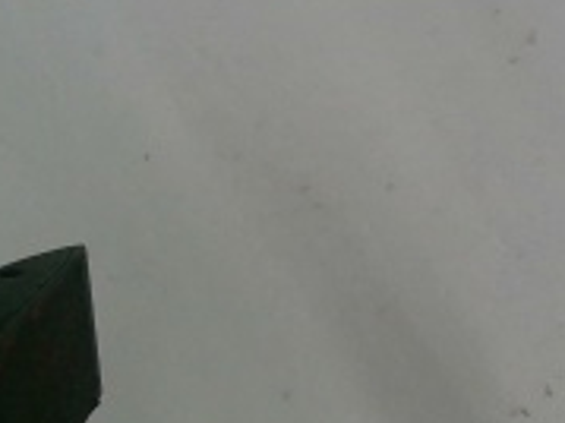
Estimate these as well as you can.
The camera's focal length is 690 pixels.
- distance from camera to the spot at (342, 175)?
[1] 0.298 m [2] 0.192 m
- 2
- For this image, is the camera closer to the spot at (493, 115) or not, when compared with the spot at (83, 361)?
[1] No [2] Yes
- 1
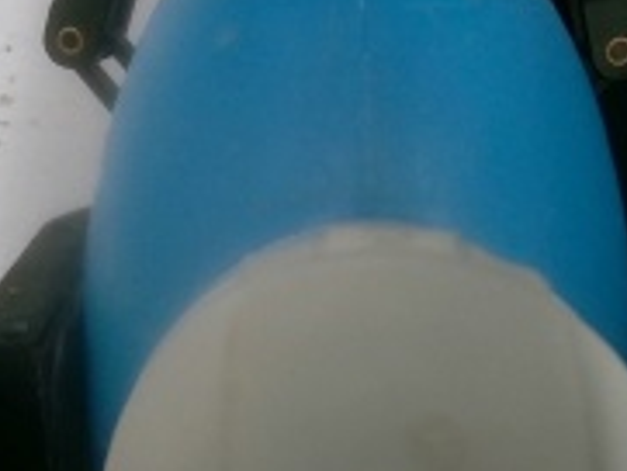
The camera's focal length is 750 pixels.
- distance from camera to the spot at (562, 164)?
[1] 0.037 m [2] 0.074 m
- 2
